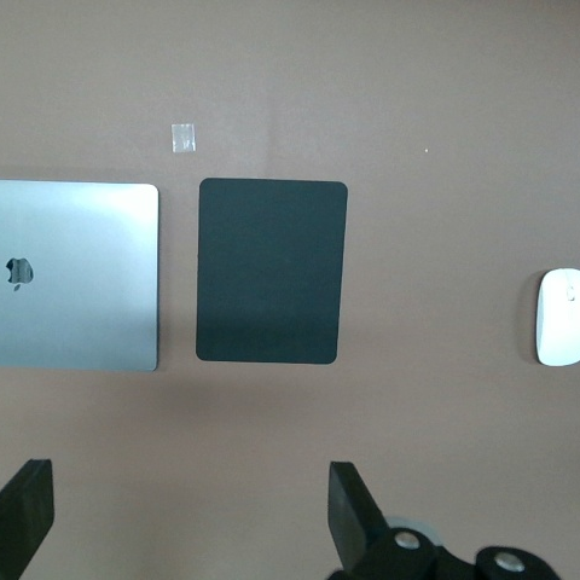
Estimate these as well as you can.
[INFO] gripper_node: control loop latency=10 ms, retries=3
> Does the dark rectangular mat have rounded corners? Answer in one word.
Yes
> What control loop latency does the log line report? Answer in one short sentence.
The log line reports a control loop latency of 10 ms.
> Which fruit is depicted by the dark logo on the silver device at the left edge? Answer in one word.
Apple
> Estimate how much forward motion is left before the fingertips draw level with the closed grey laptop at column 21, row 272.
Approx. 364 mm.
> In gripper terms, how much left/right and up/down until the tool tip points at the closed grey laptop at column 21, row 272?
214 mm left, 56 mm up.
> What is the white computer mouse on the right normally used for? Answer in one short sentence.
It is used to move a pointer and click on things on a computer screen.
